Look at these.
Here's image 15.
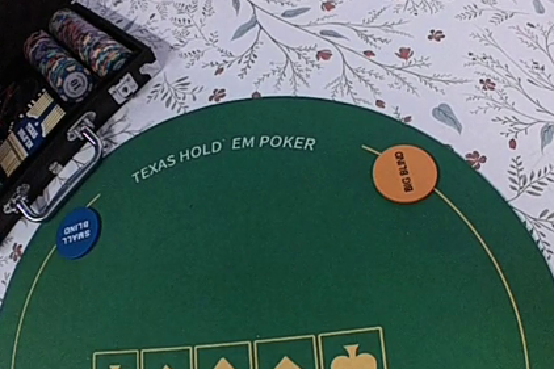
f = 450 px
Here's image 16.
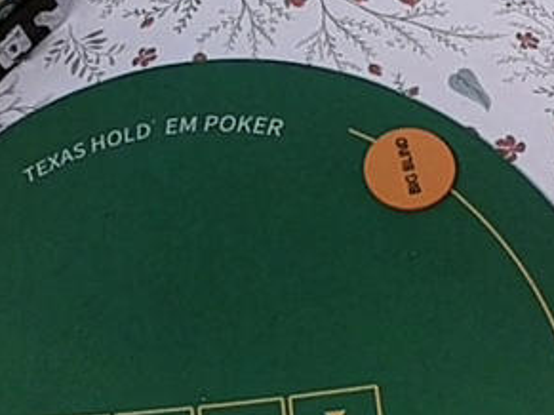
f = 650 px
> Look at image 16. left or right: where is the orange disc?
right
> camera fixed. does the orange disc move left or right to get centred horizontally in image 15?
left
